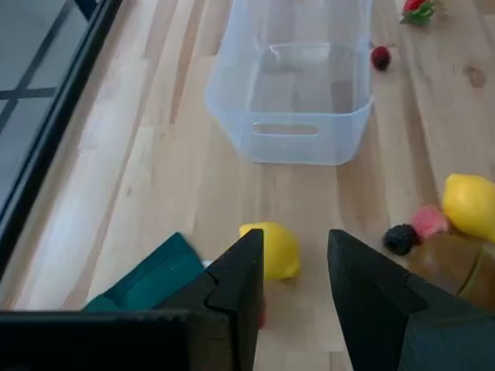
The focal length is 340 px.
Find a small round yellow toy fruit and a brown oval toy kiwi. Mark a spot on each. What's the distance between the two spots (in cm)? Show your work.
Small round yellow toy fruit: at (476, 204), depth ≈ 25.2 cm
Brown oval toy kiwi: at (451, 261), depth ≈ 22.8 cm
Gap in the image plane ≈ 5.0 cm
Depth gap = 25.2 - 22.8 = 2.4 cm
Straight-line distance = √(gap in the image plane² + depth gap²) = √(5.0² + 2.4²) = 5.5 cm
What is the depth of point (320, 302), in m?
0.267
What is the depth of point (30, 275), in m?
0.314
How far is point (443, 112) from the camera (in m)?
0.337
